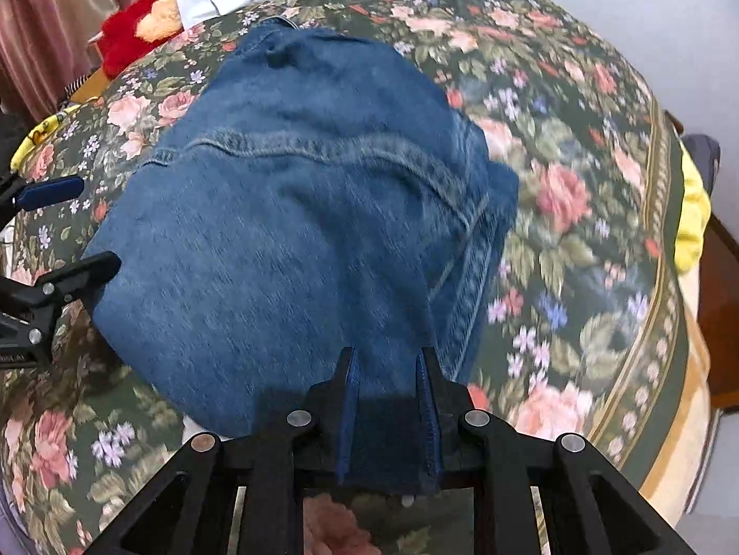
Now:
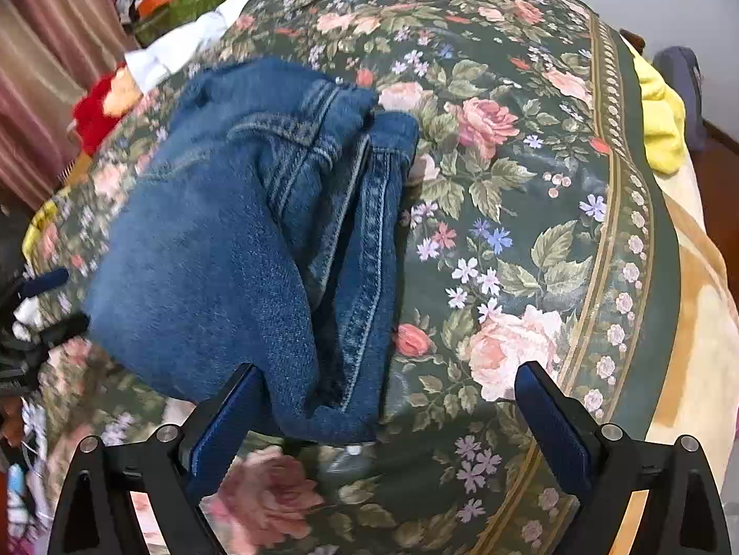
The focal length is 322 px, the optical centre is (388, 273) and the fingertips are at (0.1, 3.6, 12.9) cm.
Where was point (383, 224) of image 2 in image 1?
[482, 294]
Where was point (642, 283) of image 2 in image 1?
[658, 381]
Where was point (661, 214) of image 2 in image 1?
[682, 321]
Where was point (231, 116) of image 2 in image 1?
[345, 112]
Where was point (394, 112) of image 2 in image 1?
[502, 166]
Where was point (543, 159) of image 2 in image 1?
[608, 248]
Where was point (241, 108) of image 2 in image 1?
[361, 110]
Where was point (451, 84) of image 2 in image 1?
[539, 141]
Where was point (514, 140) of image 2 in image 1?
[587, 221]
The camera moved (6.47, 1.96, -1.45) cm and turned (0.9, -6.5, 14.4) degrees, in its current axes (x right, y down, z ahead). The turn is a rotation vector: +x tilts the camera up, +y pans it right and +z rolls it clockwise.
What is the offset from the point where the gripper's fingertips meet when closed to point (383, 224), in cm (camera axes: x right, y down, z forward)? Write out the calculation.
Match in image 1: (482, 294)
Lens distortion: small
Without the rotation = (482, 294) rotated by (-0.9, 6.5, -14.4) degrees = (526, 270)
Disparity in x = 526 − 383 = 143 px
Pixels from centre = 526 − 388 = 138 px
Depth = (focal length × move right − pixels from centre × move ahead) ÷ disparity = (322 × 6.47 − 138 × (-1.45)) ÷ 143 = (2083.34 − (-200.1)) ÷ 143 = 2283.44 ÷ 143 = 16.0 cm
Right of the camera = (x − centre x) × depth ÷ focal length = (383 − 388) × 16.0 ÷ 322 = -0.2 cm
Down from the camera = (y − centre y) × depth ÷ focal length = (224 − 273) × 16.0 ÷ 322 = -2.4 cm
From the fingertips = (right, down, depth) − fingertips = (-0.2, -2.4, 16.0) − (0.1, 3.6, 12.9) = (-0.3, -6.0, 3.1) cm
Between the fingers? no
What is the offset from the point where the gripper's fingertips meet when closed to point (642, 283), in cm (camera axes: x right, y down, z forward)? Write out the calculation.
Match in image 1: (658, 381)
Lens distortion: too large to triangulate
Estimated depth ≈ 14.0 cm
Right of the camera ≈ 14.5 cm
Down from the camera ≈ 0.6 cm
From the fingertips = (right, down, depth) − fingertips = (14.5, 0.6, 14.0) − (0.1, 3.6, 12.9) = (14.4, -3.0, 1.1) cm
Between the fingers? no
